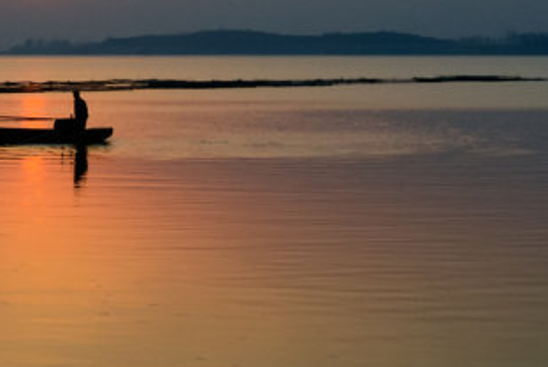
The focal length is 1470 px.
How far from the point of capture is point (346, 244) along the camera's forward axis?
3073 cm

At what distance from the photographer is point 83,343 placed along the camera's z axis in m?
19.5

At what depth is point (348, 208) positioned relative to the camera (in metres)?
39.2

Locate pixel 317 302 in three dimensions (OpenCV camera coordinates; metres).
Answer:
(0.66, 1.85, 23.01)

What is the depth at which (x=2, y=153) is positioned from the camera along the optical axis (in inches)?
2503

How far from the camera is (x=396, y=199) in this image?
42059 millimetres

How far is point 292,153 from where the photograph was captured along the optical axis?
64743mm

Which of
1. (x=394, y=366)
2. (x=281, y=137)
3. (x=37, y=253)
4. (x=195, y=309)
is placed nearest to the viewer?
(x=394, y=366)

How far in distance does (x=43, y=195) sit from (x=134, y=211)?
5544 mm

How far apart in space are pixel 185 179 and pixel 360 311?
27.2 meters

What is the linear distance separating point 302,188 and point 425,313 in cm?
2352

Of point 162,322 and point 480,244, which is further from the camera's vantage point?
point 480,244

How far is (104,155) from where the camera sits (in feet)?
208

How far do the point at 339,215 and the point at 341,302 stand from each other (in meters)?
14.1

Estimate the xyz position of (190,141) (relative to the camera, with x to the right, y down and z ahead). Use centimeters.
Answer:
(-429, -217, 7575)

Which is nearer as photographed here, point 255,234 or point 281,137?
point 255,234

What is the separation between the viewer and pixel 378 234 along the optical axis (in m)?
32.8

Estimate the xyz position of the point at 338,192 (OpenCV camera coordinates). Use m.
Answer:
(1.91, 0.26, 44.51)

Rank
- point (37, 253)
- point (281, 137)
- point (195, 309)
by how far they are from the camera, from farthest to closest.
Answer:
1. point (281, 137)
2. point (37, 253)
3. point (195, 309)

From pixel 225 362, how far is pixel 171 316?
3489mm

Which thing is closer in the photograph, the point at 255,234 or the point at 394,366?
the point at 394,366

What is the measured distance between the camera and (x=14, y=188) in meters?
44.8

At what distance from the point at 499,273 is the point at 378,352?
8107 mm
